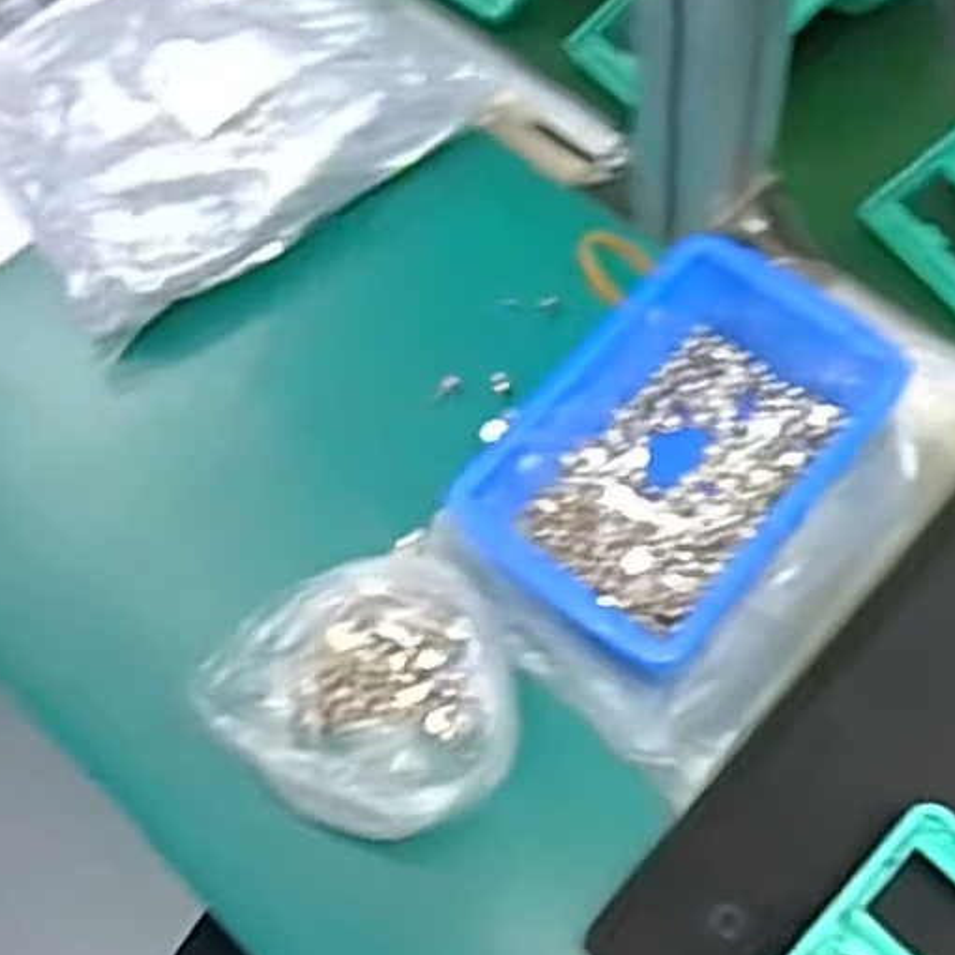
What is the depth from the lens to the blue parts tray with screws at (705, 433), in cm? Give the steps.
Opposite edges: (813, 286), (545, 608)
Physical span across the view ~ 15.1 cm
Span in pixels = sqrt((813 - 545)**2 + (608 - 286)**2) = 419 px
Focal length ~ 1200 px
Depth = focal length * physical span / span in pixels = 1200 * 15.1 / 419 = 43.2 cm
